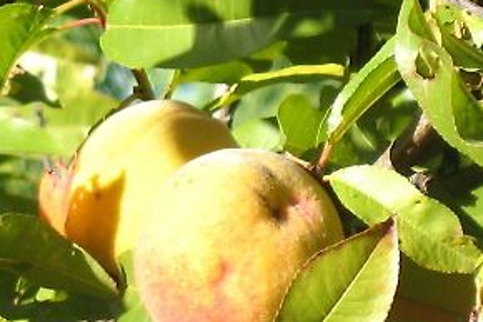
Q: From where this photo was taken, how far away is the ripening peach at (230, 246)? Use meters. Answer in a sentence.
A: The ripening peach at (230, 246) is at a depth of 0.696 meters.
